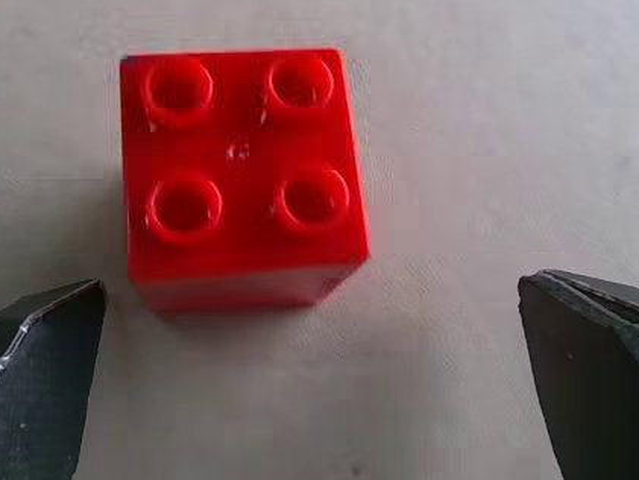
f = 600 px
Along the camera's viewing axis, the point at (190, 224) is 80 millimeters out.
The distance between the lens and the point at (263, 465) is 99 millimeters.
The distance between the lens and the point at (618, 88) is 138 millimeters.
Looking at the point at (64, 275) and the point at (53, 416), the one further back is the point at (64, 275).
